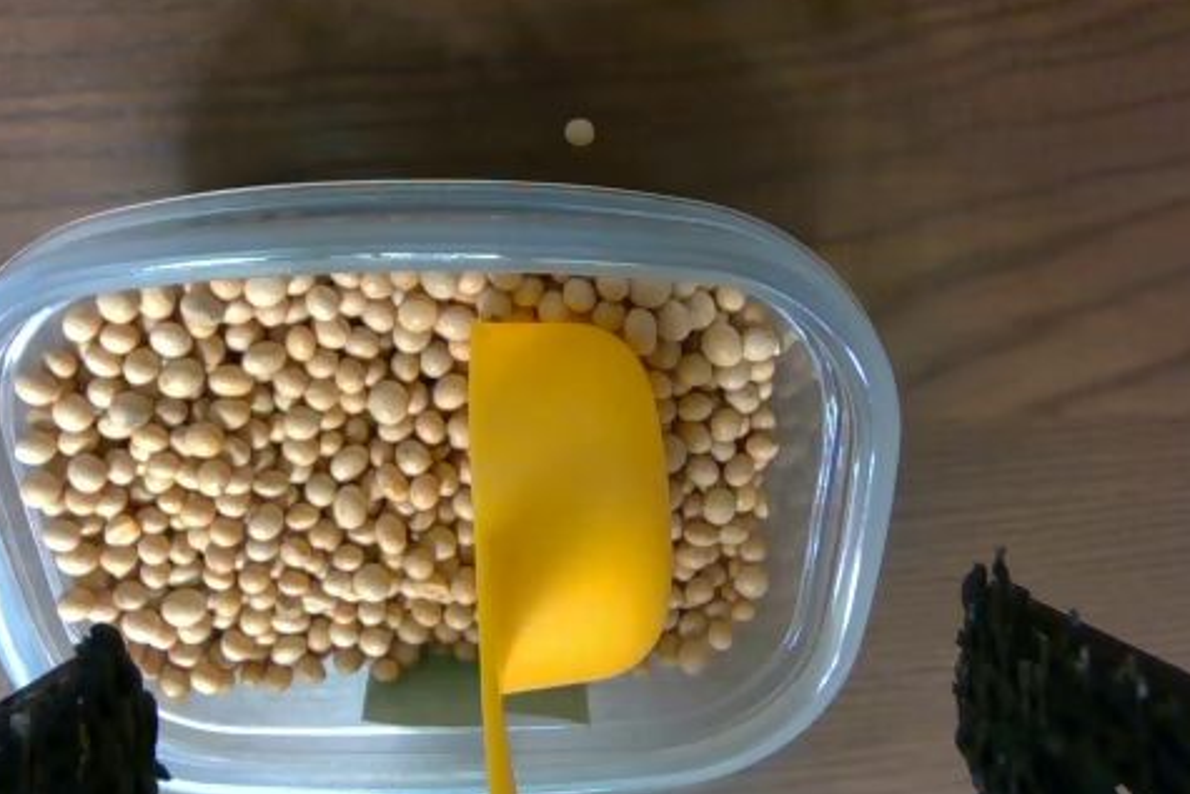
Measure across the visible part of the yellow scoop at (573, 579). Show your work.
Actual span ≈ 3.4 cm
Edge pixels: (476, 583), (673, 576)
Apparent span = √((673 - 476)² + (583 - 576)²) = 197 px
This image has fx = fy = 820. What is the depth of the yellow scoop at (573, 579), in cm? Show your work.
Distance = focal length · actual span / apparent span = 820 · 3.4 / 197 = 14.2 cm
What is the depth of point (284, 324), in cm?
14.2
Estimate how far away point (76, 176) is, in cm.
18.4
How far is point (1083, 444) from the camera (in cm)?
21.5
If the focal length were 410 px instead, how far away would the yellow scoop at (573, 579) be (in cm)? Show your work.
Distance = focal length · actual span / apparent span = 410 · 3.4 / 197 = 7.1 cm
